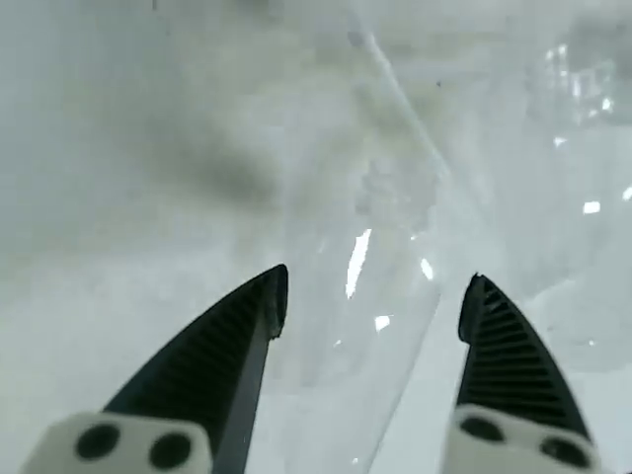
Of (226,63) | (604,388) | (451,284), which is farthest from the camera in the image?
(604,388)

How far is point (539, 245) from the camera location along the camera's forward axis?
179mm

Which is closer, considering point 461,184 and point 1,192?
point 1,192

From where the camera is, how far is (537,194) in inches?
6.54

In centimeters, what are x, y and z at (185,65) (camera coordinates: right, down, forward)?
(-3.7, -4.5, 11.7)

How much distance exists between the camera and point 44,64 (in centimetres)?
10.8

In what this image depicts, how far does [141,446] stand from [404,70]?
0.118m

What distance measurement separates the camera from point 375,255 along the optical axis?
170 mm

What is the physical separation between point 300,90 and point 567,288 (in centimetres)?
14.6

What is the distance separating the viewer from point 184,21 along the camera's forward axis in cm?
11.1

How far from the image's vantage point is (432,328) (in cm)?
19.8

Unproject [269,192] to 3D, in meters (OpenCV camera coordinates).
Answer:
(-0.018, -0.015, 0.143)

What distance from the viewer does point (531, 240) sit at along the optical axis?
0.177 meters

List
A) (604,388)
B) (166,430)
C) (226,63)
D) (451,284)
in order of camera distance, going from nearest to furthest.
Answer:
(166,430) → (226,63) → (451,284) → (604,388)

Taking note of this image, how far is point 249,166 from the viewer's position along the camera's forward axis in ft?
0.445

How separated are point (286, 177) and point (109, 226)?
56 millimetres

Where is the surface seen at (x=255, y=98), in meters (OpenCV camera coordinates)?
(-0.020, -0.040, 0.127)

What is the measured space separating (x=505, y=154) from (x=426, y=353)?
0.097 metres

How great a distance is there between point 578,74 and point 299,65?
9.1 cm

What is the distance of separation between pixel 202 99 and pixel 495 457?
0.108 m

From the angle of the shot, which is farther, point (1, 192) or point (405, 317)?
point (405, 317)

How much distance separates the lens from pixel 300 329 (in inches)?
6.97

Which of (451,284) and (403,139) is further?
(451,284)
